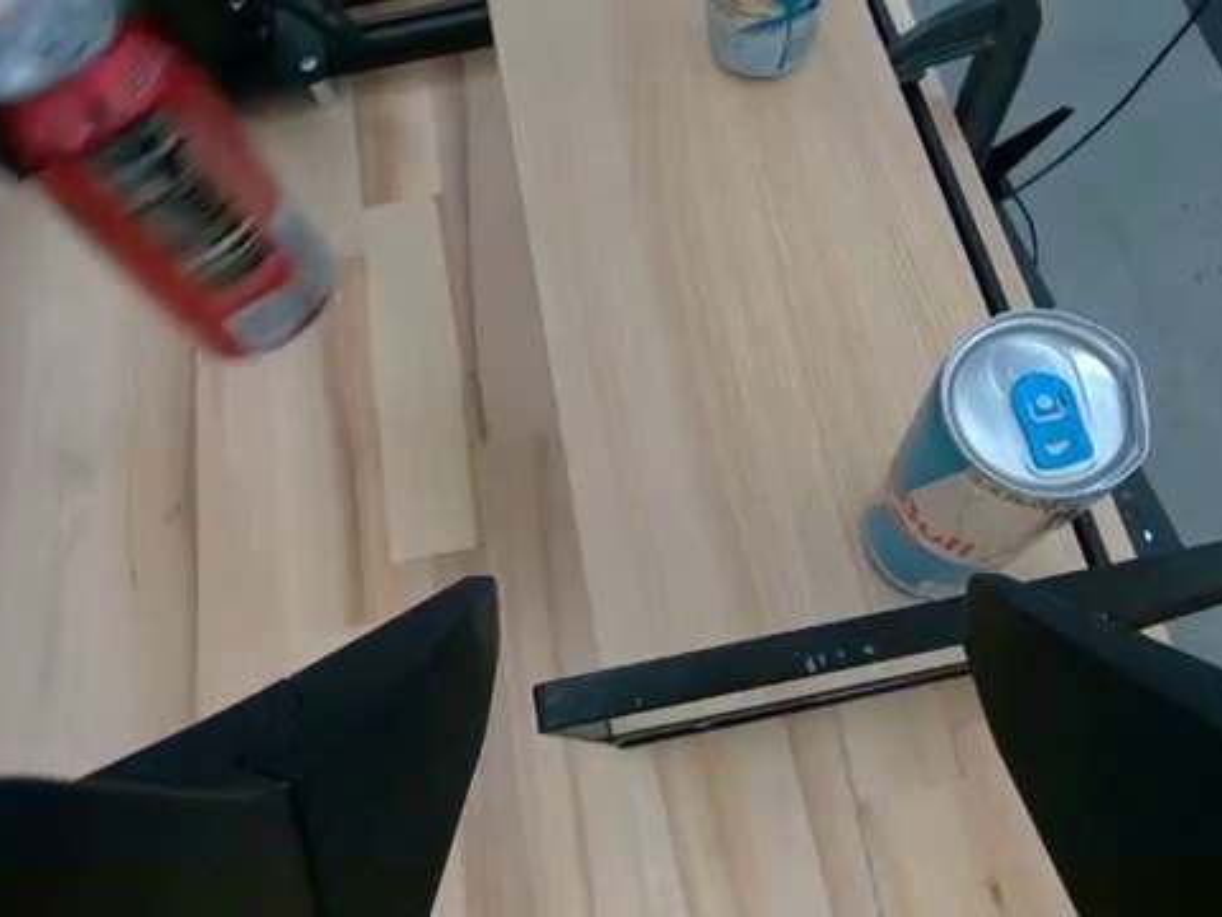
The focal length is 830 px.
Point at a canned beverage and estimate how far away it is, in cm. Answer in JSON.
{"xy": [128, 141], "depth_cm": 24.7}
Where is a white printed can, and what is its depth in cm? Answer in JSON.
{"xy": [757, 49], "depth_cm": 39.7}
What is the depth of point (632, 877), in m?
0.34
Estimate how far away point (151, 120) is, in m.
0.25
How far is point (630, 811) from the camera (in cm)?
34.6
